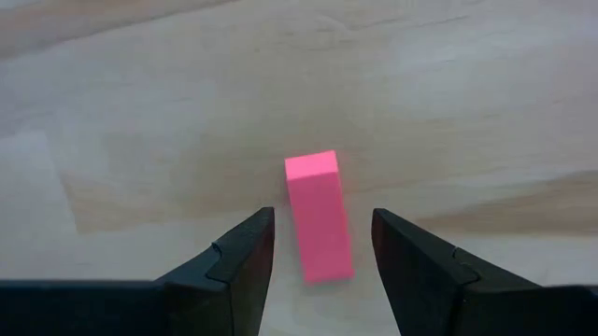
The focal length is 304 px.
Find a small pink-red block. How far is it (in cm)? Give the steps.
Pixel: (313, 200)
Opposite edges: (309, 155), (330, 280)
Apparent span = √((330 − 309)² + (280 − 155)²) = 127 px
Physical span ≈ 5.0 cm
Depth = focal length × physical span / apparent span = 304 × 5.0 / 127 = 12.0 cm
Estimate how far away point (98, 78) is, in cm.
11.3
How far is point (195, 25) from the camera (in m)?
0.108
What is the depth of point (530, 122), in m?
0.114
